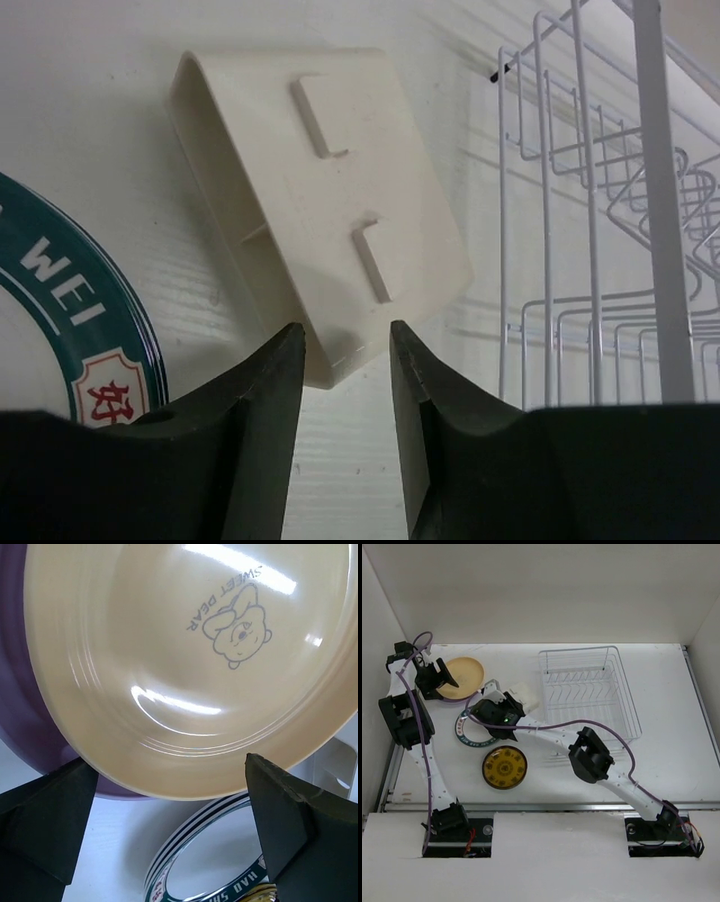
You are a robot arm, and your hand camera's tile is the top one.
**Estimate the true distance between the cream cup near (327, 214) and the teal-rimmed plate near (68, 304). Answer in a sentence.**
I'd say 87mm.

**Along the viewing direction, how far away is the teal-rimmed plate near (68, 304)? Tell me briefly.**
Looks like 134mm.

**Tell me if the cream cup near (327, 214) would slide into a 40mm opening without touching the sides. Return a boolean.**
False

